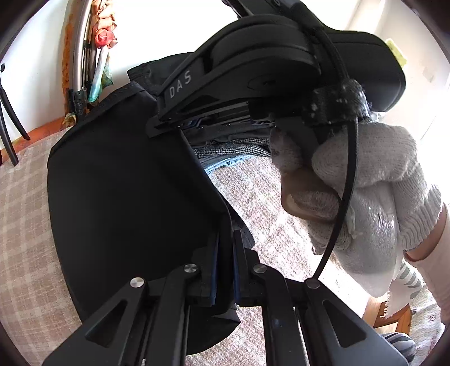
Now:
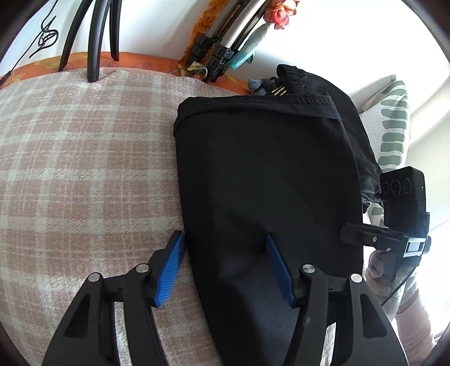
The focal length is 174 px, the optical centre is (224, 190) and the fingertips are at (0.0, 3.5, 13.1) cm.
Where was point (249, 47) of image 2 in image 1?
[96, 77]
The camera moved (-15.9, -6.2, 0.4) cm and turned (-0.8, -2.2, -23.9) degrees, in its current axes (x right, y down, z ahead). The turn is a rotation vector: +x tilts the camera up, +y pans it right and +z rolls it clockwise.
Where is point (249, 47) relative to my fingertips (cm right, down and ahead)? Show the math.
Match in image 1: (96, 77)
Lens distortion: too large to triangulate
Depth: about 19.3 cm
Right of the camera: about 3.8 cm
Down from the camera: about -21.5 cm
Offset = (right, down, depth) - fingertips = (3.8, -21.5, 19.3) - (0.0, 3.5, 13.1) = (3.8, -25.0, 6.2) cm
Between the fingers? no
